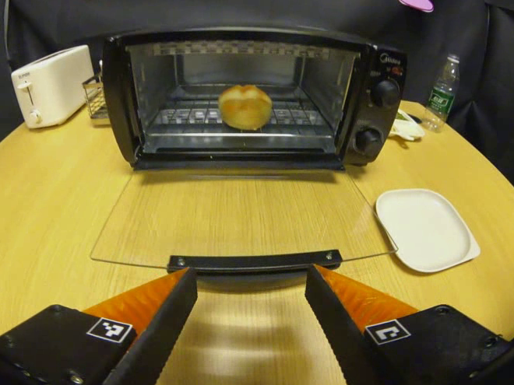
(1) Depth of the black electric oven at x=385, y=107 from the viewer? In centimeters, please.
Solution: 25.1 centimeters
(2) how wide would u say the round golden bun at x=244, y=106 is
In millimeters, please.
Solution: 64 millimeters
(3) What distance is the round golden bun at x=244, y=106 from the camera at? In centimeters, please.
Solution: 28.4 centimeters
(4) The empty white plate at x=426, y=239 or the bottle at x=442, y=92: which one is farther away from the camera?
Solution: the bottle
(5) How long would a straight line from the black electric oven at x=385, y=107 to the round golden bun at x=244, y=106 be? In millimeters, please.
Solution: 164 millimeters
